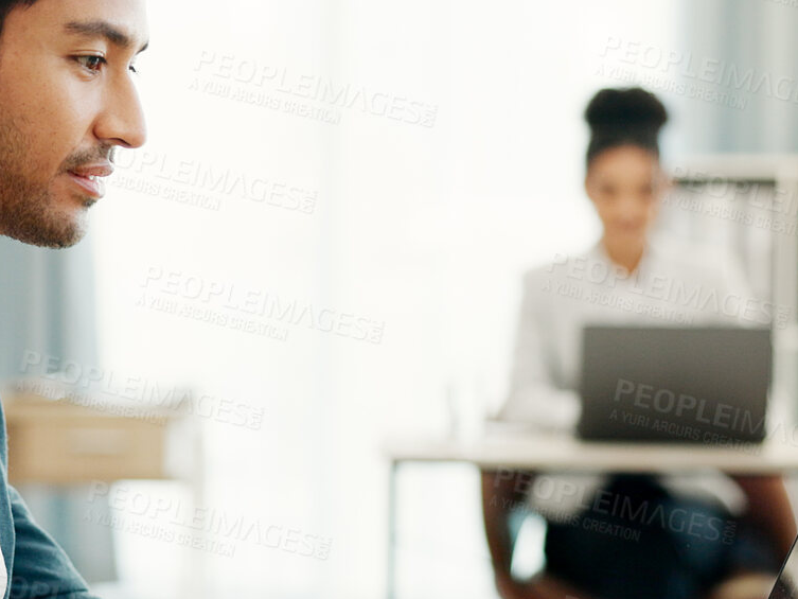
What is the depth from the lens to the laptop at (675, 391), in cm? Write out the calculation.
Opposite edges: (579, 383), (770, 386)
Actual size across the view ≈ 38.1 cm
Apparent size = √((770 - 579)² + (386 - 383)²) = 191 px
Focal length ≈ 1690 px
Distance = focal length · actual size / apparent size = 1690 · 38.1 / 191 = 337.1 cm
